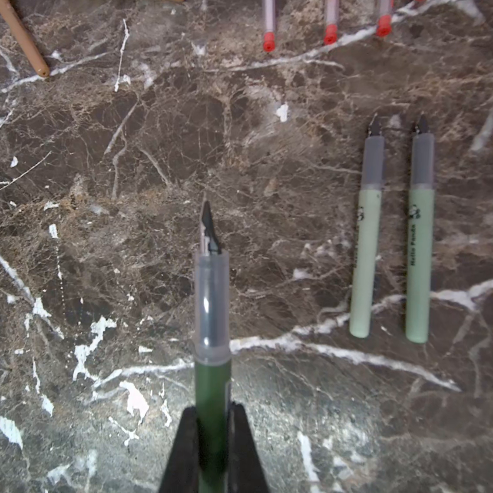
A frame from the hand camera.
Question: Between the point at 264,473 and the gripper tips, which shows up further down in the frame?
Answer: In the frame, the point at 264,473 appears further down.

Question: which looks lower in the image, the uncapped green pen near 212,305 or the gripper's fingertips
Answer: In the image, the gripper's fingertips appear lower than the uncapped green pen near 212,305.

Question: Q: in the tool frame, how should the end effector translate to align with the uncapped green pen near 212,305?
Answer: Move the gripper 2 mm to the right and 32 mm up.

